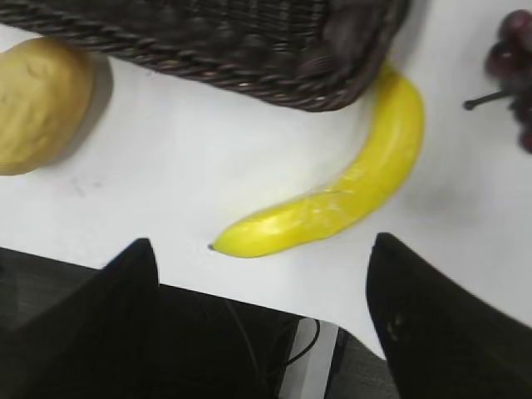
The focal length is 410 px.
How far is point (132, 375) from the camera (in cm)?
10.3
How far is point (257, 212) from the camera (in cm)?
30.7
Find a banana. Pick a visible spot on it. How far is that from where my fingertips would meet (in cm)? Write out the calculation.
Where the fingertips would meet: pixel (263, 270), depth: about 12.1 cm
Banana: pixel (318, 215), depth: about 27.4 cm
Ahead = object depth - fingertip depth = 27.4 - 12.1 = 15.3 cm
Right of the fingertips: about 3.5 cm
Down from the fingertips: about -0.4 cm
Distance = sqrt(ahead^2 + right^2 + down^2) = sqrt(15.3^2 + 3.5^2 + (-0.4)^2) = 15.7 cm
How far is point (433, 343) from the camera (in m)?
0.08
